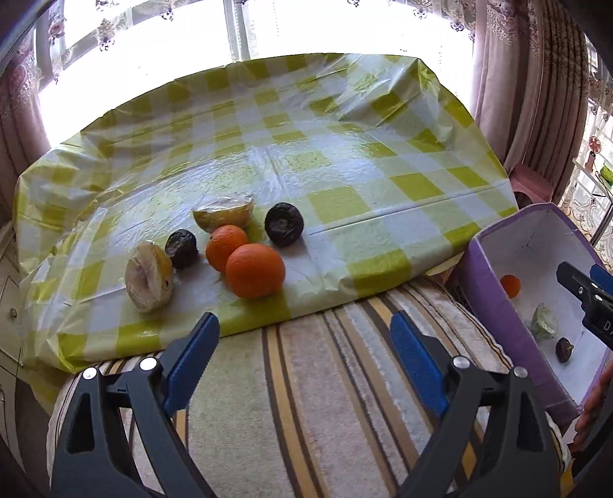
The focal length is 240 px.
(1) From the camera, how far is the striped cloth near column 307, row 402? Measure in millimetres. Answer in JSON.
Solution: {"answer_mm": 111}
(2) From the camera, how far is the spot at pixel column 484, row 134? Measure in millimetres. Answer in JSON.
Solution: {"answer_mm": 754}
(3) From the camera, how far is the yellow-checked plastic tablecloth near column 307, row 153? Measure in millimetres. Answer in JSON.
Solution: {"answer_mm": 347}
